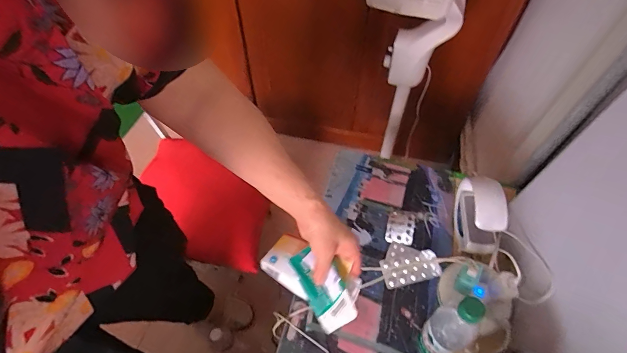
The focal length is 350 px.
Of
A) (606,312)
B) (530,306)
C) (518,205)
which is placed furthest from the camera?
(518,205)

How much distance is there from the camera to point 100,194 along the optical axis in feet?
0.809

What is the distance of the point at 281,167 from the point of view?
1.474ft

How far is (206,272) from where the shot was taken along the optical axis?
1252 millimetres

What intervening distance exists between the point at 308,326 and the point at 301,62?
1.108 m

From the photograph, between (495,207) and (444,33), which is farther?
(444,33)

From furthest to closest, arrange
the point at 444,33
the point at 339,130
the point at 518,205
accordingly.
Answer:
the point at 339,130 > the point at 444,33 > the point at 518,205

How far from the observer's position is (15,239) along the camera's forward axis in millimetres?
221

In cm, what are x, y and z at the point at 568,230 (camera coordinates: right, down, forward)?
(51.2, 10.8, 67.9)

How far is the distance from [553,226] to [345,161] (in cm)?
46.9

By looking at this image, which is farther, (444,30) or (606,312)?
(444,30)

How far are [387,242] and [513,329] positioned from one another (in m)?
0.273

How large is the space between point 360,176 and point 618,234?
51.1cm

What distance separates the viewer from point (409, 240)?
2.453ft

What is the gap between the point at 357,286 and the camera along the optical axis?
0.512 metres

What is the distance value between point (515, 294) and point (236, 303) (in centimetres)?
89.9

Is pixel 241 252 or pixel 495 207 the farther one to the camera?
pixel 241 252

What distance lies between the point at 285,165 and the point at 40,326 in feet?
0.914

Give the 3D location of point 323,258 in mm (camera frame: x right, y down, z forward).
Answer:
(16, 118, 505)

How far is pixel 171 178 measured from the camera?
963mm

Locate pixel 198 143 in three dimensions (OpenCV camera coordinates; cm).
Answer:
(-13.4, -3.9, 41.0)

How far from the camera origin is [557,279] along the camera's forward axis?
69.2 centimetres

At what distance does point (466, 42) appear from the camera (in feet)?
4.085
